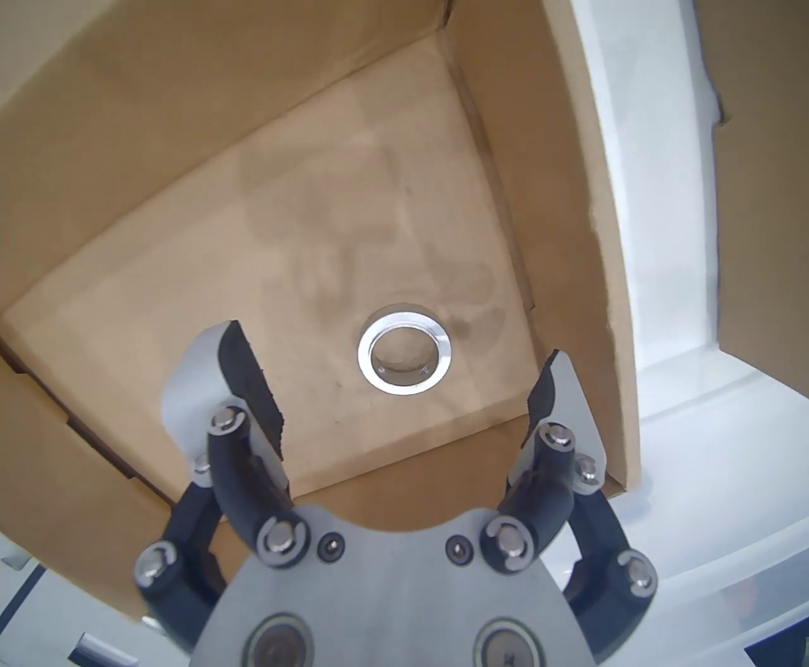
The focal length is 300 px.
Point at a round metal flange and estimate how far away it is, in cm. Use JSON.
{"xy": [402, 316], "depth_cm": 15.1}
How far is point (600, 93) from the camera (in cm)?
12.3
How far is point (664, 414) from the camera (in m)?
0.204
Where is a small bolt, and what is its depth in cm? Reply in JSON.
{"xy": [279, 540], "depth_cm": 5.7}
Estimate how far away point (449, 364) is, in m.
0.162
